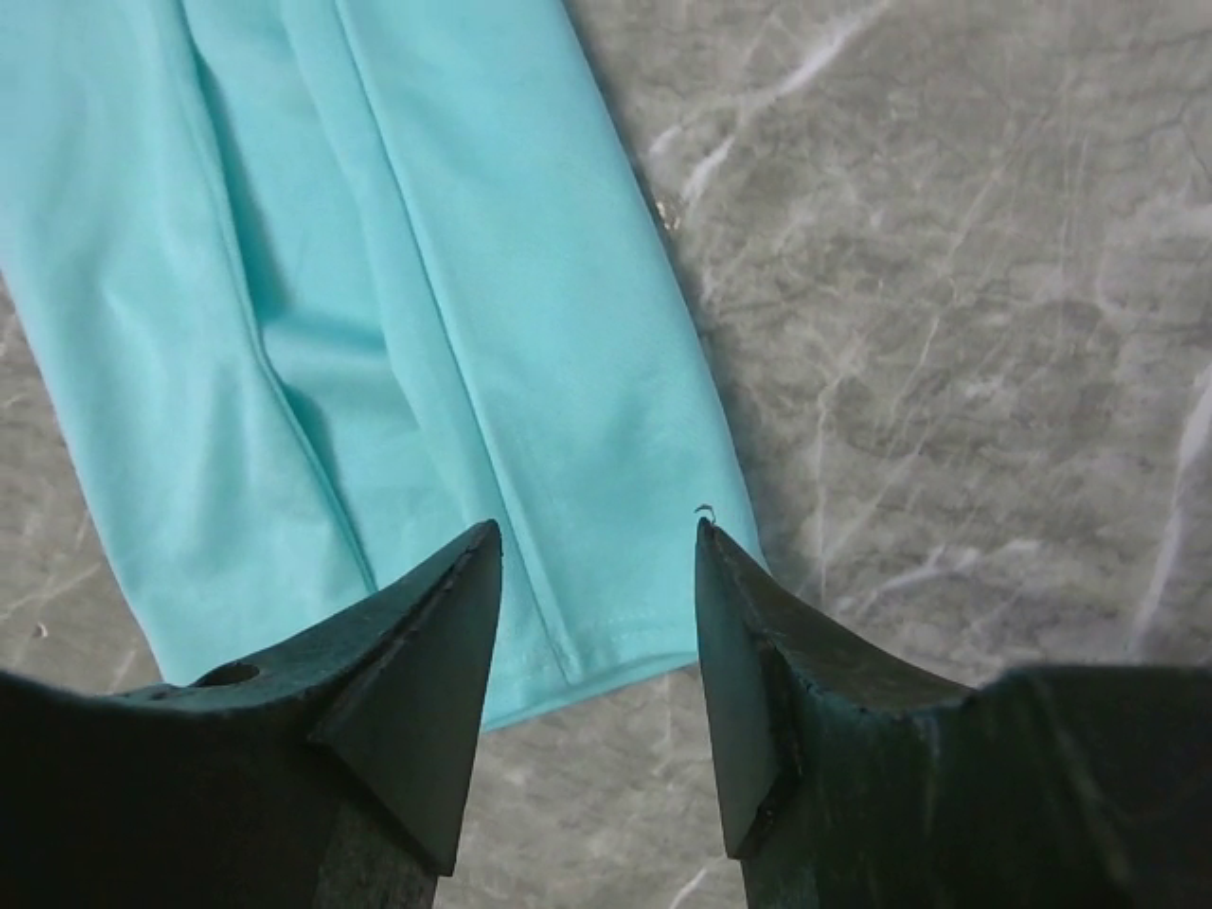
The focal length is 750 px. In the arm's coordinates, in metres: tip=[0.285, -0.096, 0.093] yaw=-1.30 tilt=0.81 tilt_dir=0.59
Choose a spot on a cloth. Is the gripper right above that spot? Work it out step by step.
Cloth: at (351, 307)
Going straight down, the gripper lands at: (687, 483)
Error right in the image ≈ -0.121 m
Error up in the image ≈ 0.055 m
Image right, in the arm's axes = (cos(yaw), sin(yaw)) = (cos(-1.30), sin(-1.30)) = (0.267, -0.964)
Image up, in the arm's axes = (-sin(yaw), cos(yaw)) = (0.964, 0.267)
Move = error right · image right + error up · image up = -0.121 · (0.267, -0.964) + 0.055 · (0.964, 0.267) = (0.021, 0.131) m
New position = tip + move = (0.285, -0.096) + (0.021, 0.131) = (0.306, 0.035) m
Length of the move = √(0.021² + 0.131²) = 0.133 m
Lined up (within 0.02 m)? 0.133 ≥ 0.02, so no
